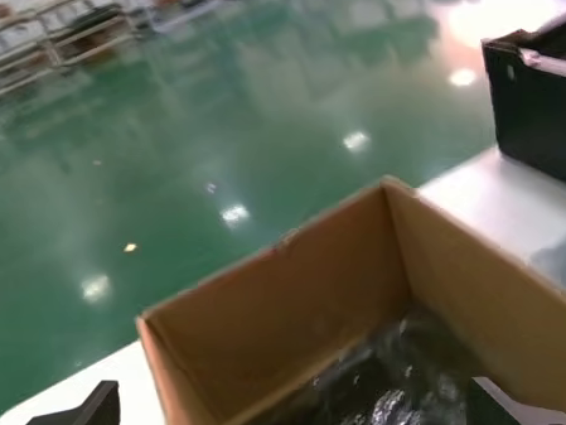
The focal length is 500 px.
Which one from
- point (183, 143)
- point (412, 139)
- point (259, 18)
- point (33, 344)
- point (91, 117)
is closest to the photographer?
point (33, 344)

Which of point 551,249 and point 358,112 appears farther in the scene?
point 358,112

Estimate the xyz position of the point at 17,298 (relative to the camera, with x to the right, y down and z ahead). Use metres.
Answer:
(-1.202, 0.387, 2.225)

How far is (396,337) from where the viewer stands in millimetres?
486

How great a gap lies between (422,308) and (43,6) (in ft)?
21.293

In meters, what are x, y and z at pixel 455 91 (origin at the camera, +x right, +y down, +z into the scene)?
(0.848, -0.595, 2.409)

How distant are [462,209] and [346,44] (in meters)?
3.030

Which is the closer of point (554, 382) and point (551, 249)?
point (554, 382)

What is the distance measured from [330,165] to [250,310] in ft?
6.066

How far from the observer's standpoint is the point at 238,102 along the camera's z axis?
322.1 cm

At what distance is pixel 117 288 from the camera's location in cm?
203.8

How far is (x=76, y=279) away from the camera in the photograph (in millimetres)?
2192

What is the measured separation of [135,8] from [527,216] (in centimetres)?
667.1

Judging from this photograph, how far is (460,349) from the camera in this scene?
45.3 centimetres

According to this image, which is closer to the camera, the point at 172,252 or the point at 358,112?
the point at 172,252

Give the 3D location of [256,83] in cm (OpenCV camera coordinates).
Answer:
(-18.4, -89.2, 339.0)

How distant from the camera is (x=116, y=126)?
364.7 cm

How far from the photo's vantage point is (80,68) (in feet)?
18.696

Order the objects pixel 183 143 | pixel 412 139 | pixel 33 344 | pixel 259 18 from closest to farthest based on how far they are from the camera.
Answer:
pixel 33 344
pixel 412 139
pixel 183 143
pixel 259 18

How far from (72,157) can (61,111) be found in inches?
50.64

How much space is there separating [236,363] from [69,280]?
1974mm

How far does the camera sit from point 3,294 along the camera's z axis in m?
2.293

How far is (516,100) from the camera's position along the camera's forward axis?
0.608m
